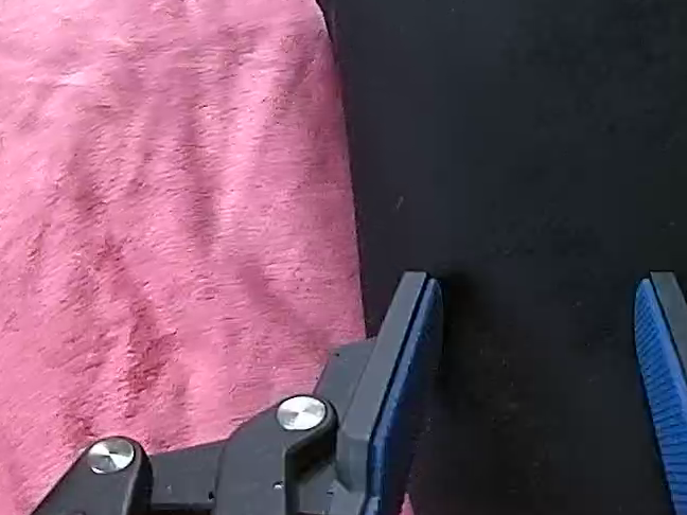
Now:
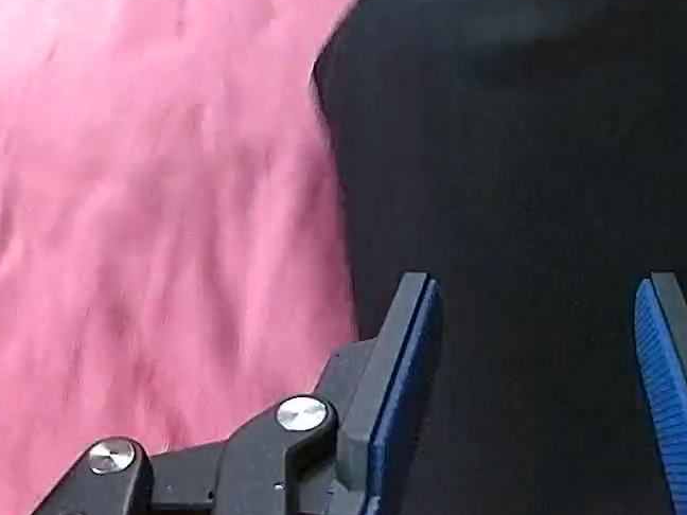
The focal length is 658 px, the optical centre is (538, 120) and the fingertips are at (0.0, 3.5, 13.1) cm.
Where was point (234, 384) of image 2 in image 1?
[207, 256]
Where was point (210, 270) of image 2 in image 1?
[188, 149]
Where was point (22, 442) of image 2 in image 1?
out of view
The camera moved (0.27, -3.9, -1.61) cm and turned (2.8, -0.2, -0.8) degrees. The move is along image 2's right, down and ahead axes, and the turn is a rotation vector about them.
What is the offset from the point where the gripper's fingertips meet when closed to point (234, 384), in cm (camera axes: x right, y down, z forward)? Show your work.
In image 1: (207, 256)
Lens distortion: too large to triangulate
Depth by eye ≈ 19.2 cm
Right of the camera ≈ -10.2 cm
Down from the camera ≈ 8.9 cm
Offset = (right, down, depth) − fingertips = (-10.2, 8.9, 19.2) − (0.0, 3.5, 13.1) = (-10.2, 5.4, 6.1) cm
Between the fingers? no
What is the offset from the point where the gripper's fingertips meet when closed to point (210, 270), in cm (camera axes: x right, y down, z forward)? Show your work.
In image 1: (188, 149)
Lens distortion: too large to triangulate
Depth by eye ≈ 21.9 cm
Right of the camera ≈ -12.2 cm
Down from the camera ≈ 5.6 cm
Offset = (right, down, depth) − fingertips = (-12.2, 5.6, 21.9) − (0.0, 3.5, 13.1) = (-12.2, 2.1, 8.8) cm
Between the fingers? no
